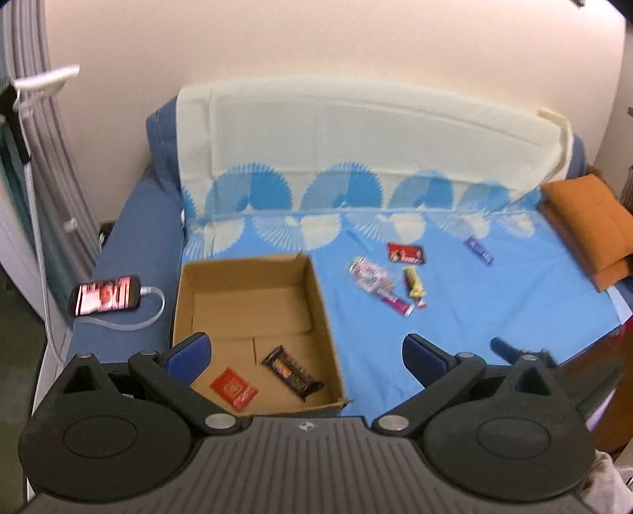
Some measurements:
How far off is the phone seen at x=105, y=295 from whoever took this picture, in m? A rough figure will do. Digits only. 0.47
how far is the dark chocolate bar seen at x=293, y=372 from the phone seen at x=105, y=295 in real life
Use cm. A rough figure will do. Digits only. 40
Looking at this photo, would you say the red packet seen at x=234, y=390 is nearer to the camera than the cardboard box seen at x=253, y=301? Yes.
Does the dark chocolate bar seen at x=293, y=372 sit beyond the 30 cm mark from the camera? Yes.
